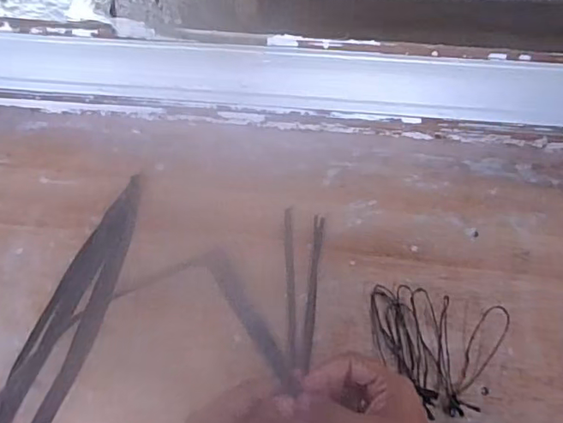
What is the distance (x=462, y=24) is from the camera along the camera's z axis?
6.259ft

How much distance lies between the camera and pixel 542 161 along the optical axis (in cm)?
66.2

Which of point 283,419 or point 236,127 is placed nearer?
point 283,419

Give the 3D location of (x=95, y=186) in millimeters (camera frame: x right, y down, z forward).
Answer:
(-225, -31, 665)

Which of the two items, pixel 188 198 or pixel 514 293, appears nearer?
pixel 514 293

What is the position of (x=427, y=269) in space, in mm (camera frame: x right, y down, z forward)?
(158, 62, 602)

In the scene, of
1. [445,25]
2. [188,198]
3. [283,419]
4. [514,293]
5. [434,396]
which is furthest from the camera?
[445,25]

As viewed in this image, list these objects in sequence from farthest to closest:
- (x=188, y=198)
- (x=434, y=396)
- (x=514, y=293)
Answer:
(x=188, y=198) > (x=514, y=293) > (x=434, y=396)

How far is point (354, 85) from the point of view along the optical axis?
2.079 ft

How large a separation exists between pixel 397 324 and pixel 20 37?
594mm

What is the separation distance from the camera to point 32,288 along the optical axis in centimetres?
61.0

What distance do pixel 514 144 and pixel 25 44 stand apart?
2.086ft

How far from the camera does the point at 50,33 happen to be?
722mm

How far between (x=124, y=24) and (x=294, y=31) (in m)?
1.230

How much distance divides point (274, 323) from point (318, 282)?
0.063 metres

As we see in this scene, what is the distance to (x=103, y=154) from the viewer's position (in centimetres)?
68.5

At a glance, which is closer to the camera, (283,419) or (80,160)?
(283,419)

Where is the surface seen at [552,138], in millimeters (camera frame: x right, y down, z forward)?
(311, -85, 628)

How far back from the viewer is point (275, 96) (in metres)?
0.646

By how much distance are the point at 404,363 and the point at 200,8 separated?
1617mm

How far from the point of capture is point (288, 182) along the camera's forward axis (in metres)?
0.653

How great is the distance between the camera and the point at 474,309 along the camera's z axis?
1.930 feet

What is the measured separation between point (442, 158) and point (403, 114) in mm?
80
